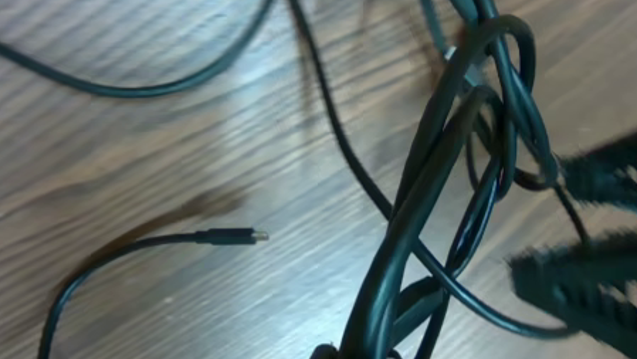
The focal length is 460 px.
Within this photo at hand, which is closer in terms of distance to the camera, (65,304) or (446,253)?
(65,304)

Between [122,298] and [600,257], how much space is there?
0.226m

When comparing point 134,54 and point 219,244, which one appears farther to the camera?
point 219,244

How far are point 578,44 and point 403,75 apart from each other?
0.413 ft

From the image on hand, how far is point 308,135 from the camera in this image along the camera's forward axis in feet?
0.841

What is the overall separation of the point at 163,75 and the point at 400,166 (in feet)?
0.447

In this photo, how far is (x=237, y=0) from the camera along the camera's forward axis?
0.236 metres

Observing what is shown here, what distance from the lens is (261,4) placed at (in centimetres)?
23.9

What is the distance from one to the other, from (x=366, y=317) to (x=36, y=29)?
210mm

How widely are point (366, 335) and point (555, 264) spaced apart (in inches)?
3.05

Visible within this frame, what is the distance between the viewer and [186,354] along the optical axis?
0.263 metres

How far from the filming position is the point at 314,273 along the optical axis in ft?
0.894

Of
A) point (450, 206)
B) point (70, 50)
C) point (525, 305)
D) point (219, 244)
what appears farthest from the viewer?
point (525, 305)

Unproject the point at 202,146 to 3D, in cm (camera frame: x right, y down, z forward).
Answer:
(-5.9, -1.6, 24.4)

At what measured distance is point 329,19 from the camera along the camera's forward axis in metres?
0.248

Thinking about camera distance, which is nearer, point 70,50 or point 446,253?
point 70,50

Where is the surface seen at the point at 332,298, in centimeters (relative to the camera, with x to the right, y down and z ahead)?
(0.9, 7.3, 27.8)

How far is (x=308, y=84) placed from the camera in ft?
0.825

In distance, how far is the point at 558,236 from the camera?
0.314 metres

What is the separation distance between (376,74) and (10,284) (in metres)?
0.213

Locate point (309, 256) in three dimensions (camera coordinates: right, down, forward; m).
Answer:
(-0.004, 0.045, 0.270)

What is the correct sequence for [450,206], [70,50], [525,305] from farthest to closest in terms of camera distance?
[525,305] > [450,206] > [70,50]

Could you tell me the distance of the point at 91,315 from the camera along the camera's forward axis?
246 mm
